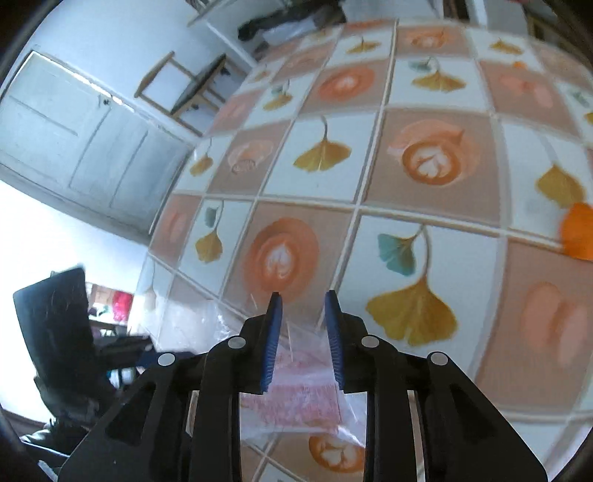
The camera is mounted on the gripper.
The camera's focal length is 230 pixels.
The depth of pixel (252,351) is 8.1 centimetres.
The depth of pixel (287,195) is 20.7 centimetres.
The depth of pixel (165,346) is 24.4 centimetres.
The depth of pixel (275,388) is 14.9 centimetres.
